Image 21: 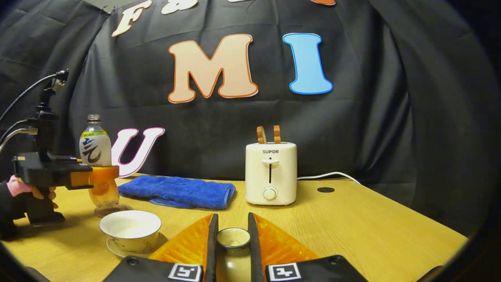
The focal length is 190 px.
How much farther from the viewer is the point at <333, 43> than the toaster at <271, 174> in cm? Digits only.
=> 18.5
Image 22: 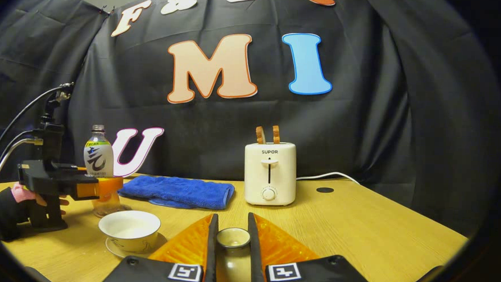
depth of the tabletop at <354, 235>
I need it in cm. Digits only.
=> 24.3
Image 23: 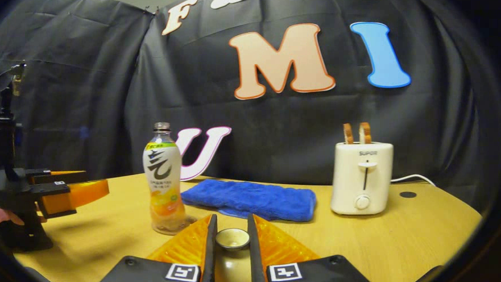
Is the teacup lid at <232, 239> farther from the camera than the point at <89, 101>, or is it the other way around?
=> point at <89, 101>
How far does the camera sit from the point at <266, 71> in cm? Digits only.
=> 66.7
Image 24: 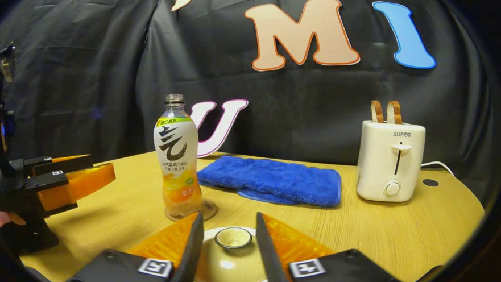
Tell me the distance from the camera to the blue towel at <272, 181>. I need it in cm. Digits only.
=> 38.4
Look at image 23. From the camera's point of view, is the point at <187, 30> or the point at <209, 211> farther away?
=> point at <187, 30>
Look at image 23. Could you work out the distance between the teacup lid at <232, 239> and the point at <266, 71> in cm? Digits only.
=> 67.8
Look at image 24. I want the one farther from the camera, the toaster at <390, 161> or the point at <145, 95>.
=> point at <145, 95>
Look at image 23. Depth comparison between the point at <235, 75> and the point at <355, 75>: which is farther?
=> point at <235, 75>
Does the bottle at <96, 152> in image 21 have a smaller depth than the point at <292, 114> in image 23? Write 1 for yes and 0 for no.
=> 1
